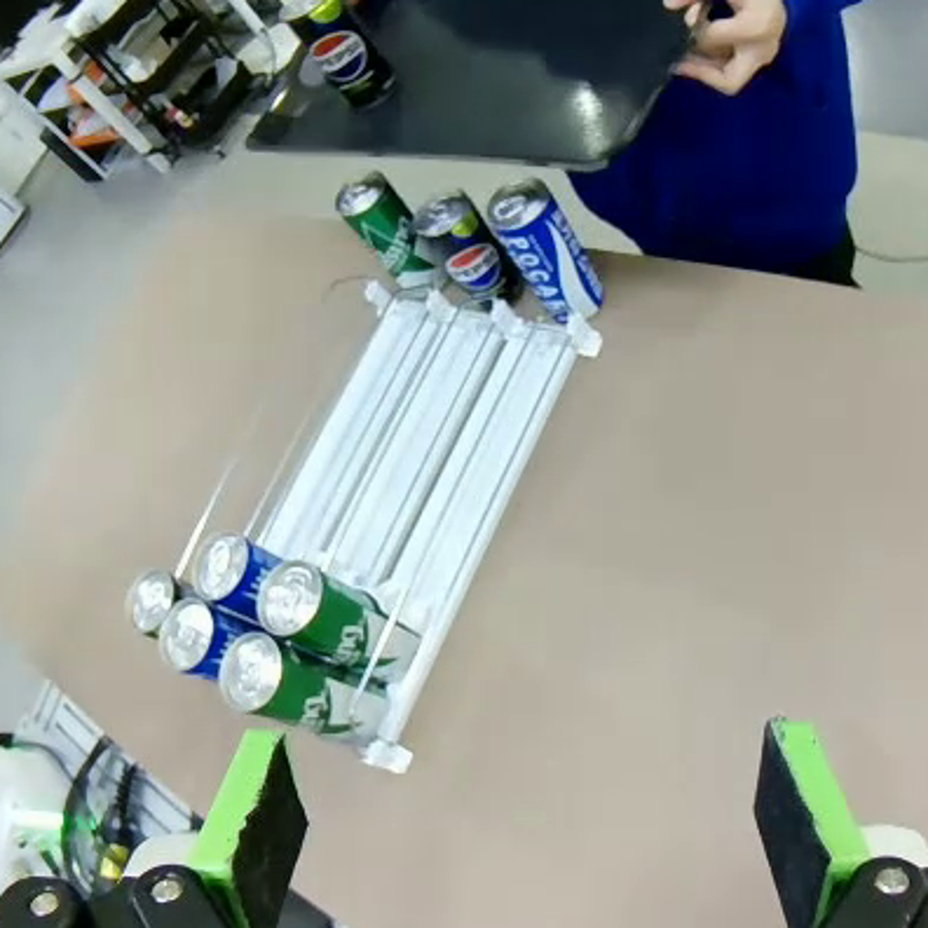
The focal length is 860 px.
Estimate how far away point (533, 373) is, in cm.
70.2
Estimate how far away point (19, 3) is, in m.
3.104
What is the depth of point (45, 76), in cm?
288.9
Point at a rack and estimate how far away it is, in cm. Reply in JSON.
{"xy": [392, 500], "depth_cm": 70.4}
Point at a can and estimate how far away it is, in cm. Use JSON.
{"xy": [528, 219], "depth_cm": 61.3}
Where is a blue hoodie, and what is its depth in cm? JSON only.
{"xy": [741, 183], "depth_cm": 79.1}
